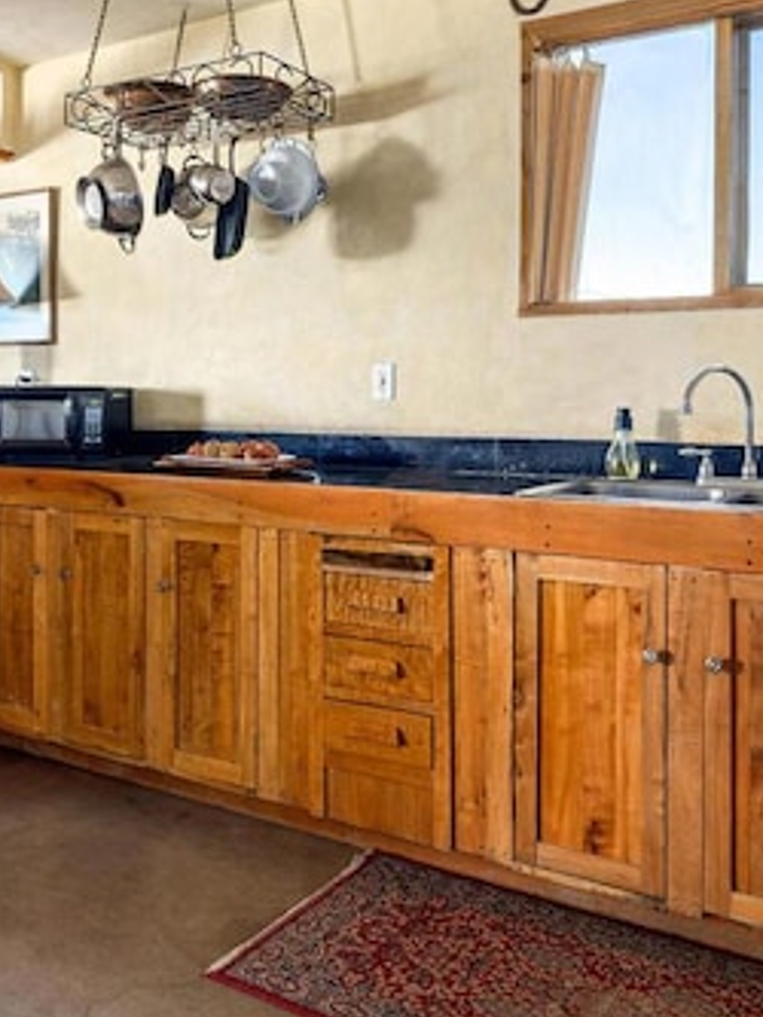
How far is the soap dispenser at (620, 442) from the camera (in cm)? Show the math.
Endpoints: (622, 405), (622, 479)
Actual span ≈ 18.4 cm
Span in the image = 479 − 405 = 74 px
Focal length ≈ 1040 px
Depth = focal length × actual span / span in the image = 1040 × 18.4 / 74 = 258.6 cm
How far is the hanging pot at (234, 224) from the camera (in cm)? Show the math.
Endpoints: (237, 178), (225, 259)
Actual span ≈ 25.8 cm
Span in the image = √((237 − 225)² + (259 − 178)²) = 82 px
Depth = focal length × actual span / span in the image = 1040 × 25.8 / 82 = 327.2 cm
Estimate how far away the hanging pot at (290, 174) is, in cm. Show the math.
Endpoints: (288, 137), (288, 222)
Actual span ≈ 25.2 cm
Span in the image = 222 − 137 = 85 px
Depth = focal length × actual span / span in the image = 1040 × 25.2 / 85 = 308.3 cm
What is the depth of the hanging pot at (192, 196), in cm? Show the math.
Endpoints: (200, 158), (189, 236)
Actual span ≈ 25.4 cm
Span in the image = √((200 − 189)² + (236 − 158)²) = 79 px
Depth = focal length × actual span / span in the image = 1040 × 25.4 / 79 = 334.4 cm
